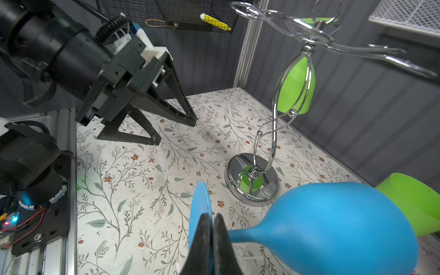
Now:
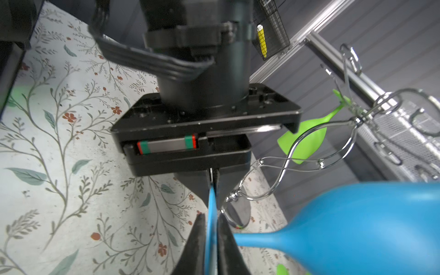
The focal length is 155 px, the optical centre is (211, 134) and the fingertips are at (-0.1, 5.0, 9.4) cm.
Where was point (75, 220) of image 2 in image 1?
[127, 239]
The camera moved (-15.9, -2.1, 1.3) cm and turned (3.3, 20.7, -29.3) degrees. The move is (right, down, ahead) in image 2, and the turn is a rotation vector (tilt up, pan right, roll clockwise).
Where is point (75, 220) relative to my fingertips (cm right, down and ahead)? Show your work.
In image 1: (127, 239)
Lens distortion: small
Without the rotation = (127, 239) rotated by (-3.3, -20.7, 29.3) degrees = (-48, 202)
Shift in x = -48 − 75 = -123 px
Pixels from centre = -48 − 211 = -259 px
Depth = (focal length × move right − pixels from centre × move ahead) / shift = (155 × (-15.9) − (-259) × 1.3) / (-123) = (-2464.5 − (-336.7)) / (-123) = -2127.8 / (-123) = 17.3 cm
Right of the camera ≈ -15.3 cm
Down from the camera ≈ 9.2 cm
From the fingertips = (right, down, depth) − fingertips = (-15.3, 9.2, 17.3) − (-0.1, 5.0, 9.4) = (-15.2, 4.2, 7.9) cm
Between the fingers? no
